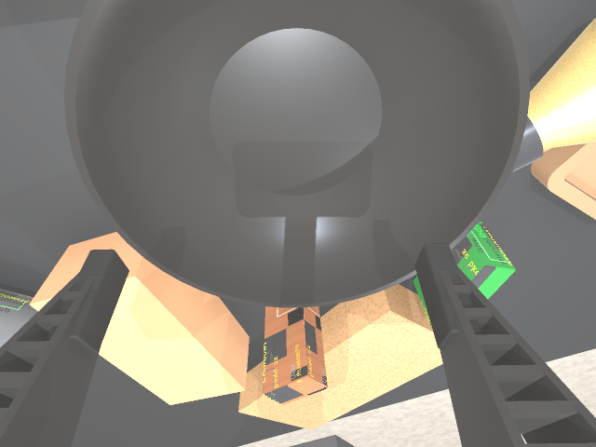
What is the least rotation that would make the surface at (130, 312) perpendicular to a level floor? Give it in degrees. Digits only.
90
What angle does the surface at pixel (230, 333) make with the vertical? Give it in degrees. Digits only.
0
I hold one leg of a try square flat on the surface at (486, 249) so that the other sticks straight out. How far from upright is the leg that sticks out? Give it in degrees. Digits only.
90
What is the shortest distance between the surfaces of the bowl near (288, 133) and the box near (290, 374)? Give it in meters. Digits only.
0.017
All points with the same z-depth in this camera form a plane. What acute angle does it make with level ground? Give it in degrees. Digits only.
40
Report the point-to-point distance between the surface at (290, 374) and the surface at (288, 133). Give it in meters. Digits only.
0.133
